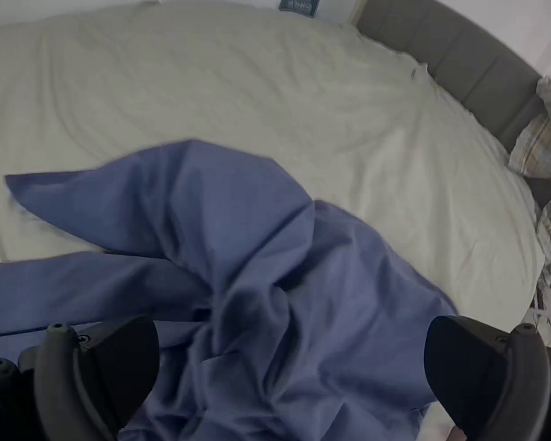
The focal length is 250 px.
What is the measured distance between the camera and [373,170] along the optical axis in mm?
335

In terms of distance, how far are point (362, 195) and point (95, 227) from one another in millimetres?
290

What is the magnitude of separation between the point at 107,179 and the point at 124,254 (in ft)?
0.22

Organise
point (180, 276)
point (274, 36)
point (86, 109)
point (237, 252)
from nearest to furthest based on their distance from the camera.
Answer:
point (237, 252)
point (180, 276)
point (86, 109)
point (274, 36)

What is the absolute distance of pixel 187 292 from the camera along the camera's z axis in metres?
0.18

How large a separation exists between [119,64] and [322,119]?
0.34 meters

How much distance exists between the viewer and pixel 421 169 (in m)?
0.38

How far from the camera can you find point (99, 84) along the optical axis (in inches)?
10.67

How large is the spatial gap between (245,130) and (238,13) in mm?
582

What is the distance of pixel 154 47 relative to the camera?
14.08 inches

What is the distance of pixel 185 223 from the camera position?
172 mm

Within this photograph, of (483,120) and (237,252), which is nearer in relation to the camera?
(237,252)

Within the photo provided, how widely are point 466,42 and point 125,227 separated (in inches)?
37.49

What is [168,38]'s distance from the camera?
0.39 meters

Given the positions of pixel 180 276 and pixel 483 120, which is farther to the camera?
pixel 483 120

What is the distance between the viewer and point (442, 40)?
1.860ft

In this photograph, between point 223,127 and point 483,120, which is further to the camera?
point 483,120

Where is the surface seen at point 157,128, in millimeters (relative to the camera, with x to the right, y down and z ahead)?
(-138, -104, 262)

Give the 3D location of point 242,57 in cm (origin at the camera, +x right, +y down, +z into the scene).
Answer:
(-6.6, -30.1, 40.5)

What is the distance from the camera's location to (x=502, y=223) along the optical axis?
379 mm

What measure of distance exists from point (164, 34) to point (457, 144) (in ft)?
2.26

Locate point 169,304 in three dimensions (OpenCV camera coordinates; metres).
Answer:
(-0.079, 0.064, 0.176)

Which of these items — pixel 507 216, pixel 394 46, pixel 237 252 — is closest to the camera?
pixel 237 252
